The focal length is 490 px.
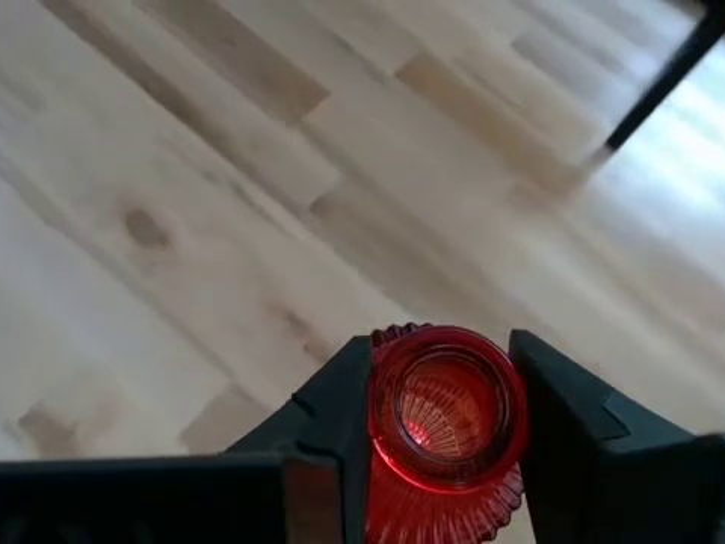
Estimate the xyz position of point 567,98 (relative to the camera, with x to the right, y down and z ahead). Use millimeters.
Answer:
(158, -133, 366)

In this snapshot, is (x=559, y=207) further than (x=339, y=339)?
Yes

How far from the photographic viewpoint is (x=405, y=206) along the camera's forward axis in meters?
0.318

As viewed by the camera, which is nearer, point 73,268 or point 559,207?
point 73,268

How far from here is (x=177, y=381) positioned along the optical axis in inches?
10.46

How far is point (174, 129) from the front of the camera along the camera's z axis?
322 millimetres

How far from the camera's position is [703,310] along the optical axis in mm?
313

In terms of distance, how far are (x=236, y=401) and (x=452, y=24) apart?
32.0 centimetres

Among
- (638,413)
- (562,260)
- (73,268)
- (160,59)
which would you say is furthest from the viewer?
(160,59)

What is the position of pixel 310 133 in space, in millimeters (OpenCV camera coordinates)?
(-34, -93, 331)

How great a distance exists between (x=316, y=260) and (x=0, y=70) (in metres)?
0.238

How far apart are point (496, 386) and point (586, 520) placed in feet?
0.092

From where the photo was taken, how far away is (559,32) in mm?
392

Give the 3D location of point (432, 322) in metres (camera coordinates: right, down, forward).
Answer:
(0.042, 0.030, 0.292)

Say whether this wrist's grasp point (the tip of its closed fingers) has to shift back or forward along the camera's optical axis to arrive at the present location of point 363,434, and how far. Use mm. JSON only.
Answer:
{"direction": "back", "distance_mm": 26}

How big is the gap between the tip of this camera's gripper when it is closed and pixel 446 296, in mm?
193

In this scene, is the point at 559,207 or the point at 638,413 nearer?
the point at 638,413

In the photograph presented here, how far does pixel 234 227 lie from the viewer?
0.988ft

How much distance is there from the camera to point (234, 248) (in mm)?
296

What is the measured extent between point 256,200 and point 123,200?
3.04 inches

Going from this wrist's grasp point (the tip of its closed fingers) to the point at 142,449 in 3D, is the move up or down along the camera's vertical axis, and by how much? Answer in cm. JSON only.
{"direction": "down", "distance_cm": 7.1}

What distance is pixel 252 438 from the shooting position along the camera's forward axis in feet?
0.214

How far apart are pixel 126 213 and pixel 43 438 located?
12.7 cm

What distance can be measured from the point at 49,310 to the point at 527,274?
27.8cm

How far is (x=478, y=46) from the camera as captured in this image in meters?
0.376

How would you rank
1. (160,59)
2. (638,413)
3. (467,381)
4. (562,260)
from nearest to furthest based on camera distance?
(638,413), (467,381), (562,260), (160,59)

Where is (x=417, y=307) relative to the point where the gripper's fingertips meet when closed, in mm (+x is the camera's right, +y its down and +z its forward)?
(16, 3, 186)
